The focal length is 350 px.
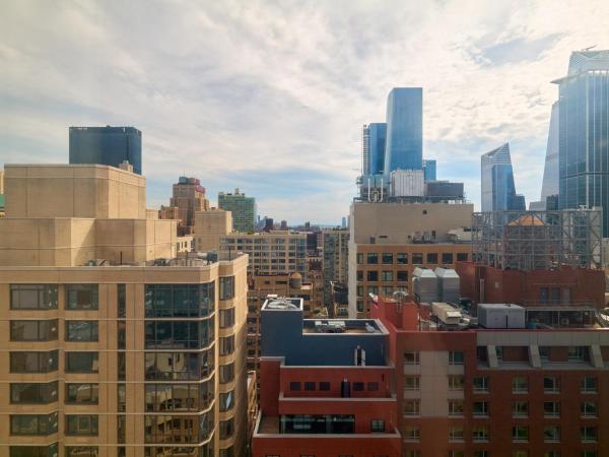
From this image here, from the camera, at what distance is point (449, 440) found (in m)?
21.0

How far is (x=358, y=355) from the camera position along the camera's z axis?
23.3 m

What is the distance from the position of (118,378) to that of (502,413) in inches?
872

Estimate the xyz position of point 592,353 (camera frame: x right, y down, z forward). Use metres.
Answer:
(17.37, 7.57, 21.30)

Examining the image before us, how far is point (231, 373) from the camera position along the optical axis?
22656mm

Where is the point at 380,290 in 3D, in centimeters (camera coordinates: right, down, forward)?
(879, 725, 4100)

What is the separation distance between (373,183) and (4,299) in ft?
138

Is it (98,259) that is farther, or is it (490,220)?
(490,220)

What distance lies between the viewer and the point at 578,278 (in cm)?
2331

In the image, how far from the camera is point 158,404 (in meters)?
19.4

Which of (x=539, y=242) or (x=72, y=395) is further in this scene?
(x=539, y=242)

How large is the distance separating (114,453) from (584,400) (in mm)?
27168

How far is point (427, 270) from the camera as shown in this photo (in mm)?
28125

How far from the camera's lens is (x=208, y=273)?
64.8ft

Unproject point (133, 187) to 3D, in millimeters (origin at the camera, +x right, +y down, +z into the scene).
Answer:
(-12657, -3042, 26109)

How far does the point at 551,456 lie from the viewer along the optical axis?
2098 cm

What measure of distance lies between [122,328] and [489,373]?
69.7 feet

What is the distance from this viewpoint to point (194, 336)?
761 inches

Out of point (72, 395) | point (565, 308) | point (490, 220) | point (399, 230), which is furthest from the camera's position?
point (399, 230)

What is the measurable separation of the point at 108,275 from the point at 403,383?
18.0 metres

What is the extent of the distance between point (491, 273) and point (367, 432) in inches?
538

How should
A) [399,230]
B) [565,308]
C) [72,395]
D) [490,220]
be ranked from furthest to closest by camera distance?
[399,230], [490,220], [565,308], [72,395]

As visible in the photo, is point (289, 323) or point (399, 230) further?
point (399, 230)
